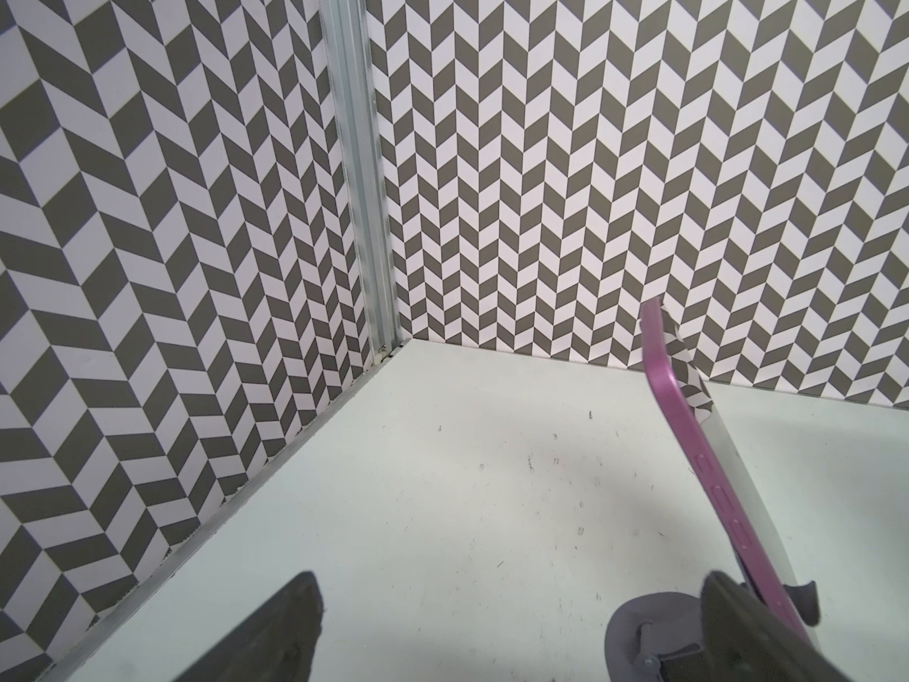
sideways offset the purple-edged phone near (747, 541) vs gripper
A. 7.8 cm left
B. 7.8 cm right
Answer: B
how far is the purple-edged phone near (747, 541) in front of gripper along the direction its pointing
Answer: 2.1 cm
